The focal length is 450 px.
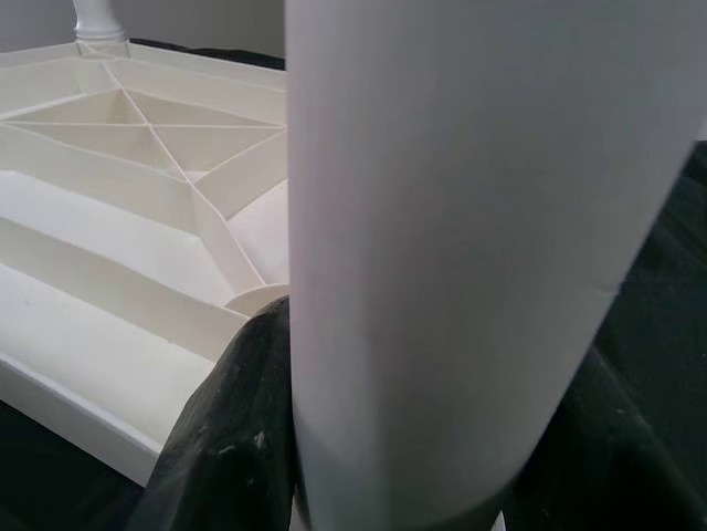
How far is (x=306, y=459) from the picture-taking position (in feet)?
0.207

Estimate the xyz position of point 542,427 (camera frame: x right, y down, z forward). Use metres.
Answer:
(0.025, 0.022, 0.058)

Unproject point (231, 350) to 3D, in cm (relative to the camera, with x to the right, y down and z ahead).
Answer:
(-1.8, 1.3, 6.8)

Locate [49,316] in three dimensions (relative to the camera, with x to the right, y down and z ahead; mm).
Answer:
(-108, 20, 159)

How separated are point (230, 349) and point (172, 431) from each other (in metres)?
0.014

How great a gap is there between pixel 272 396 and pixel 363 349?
0.62 inches

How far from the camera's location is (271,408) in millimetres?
58

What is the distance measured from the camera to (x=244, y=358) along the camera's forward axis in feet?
0.211

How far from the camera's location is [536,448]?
60 millimetres

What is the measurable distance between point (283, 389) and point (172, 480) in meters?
0.017

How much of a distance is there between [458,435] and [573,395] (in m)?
0.017

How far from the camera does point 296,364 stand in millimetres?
60

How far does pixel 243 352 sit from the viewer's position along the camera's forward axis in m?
0.066

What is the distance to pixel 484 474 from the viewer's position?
5.7 centimetres

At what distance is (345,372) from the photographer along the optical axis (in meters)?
0.054

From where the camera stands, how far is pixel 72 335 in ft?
0.502
